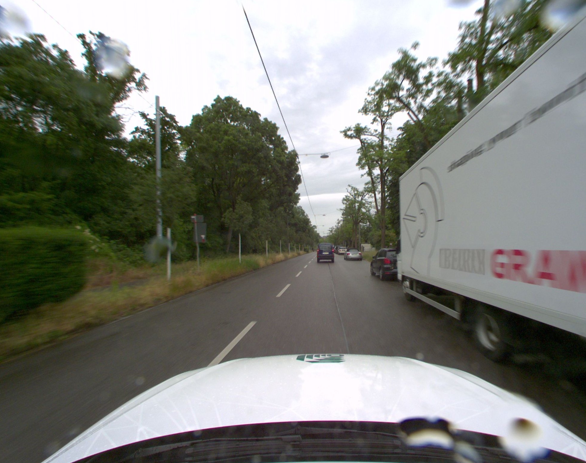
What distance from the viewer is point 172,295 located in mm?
9592

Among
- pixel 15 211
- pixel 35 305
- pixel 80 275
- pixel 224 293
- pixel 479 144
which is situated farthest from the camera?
pixel 15 211

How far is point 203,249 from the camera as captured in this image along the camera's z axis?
31736mm

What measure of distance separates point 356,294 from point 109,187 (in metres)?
17.9

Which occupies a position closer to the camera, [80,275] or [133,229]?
[80,275]

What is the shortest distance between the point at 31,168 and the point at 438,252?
17272 mm

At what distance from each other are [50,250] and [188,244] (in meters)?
24.4

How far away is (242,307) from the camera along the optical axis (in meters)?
7.56

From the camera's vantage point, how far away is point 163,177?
1018 cm

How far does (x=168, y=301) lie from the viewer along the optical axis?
29.9 feet

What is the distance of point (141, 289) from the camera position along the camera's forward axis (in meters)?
9.41

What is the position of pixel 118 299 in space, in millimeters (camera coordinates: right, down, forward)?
(-4517, 1764, 7956)

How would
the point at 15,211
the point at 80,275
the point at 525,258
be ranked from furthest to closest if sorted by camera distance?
the point at 15,211 → the point at 80,275 → the point at 525,258

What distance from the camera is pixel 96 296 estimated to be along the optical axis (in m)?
8.07

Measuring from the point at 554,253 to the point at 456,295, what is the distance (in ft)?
7.41

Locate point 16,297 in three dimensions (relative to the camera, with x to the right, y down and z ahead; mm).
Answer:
(-4464, 1060, 5079)

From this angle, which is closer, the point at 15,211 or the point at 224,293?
the point at 224,293

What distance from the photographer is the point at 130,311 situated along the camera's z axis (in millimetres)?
7704

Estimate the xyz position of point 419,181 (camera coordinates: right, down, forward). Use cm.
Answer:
(269, -104, 601)

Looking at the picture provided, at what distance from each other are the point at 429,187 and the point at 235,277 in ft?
39.5

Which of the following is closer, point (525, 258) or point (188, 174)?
point (525, 258)

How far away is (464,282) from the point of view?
13.1 feet

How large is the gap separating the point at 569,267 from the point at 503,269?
0.89 metres
